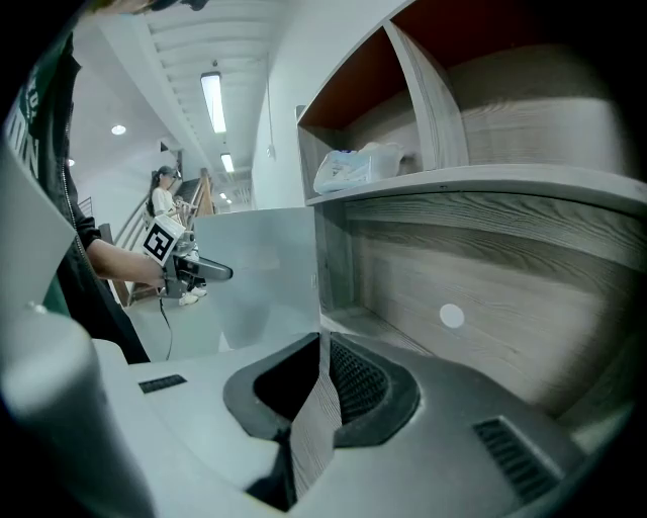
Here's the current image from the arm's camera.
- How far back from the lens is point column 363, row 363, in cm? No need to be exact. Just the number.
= 7
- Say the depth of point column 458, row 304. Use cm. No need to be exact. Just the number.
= 22
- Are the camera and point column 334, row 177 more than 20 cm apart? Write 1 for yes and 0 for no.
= 1
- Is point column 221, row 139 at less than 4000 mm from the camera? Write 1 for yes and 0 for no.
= 1
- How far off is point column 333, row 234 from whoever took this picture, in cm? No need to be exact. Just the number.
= 43
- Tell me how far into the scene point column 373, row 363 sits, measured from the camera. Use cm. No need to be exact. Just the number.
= 7
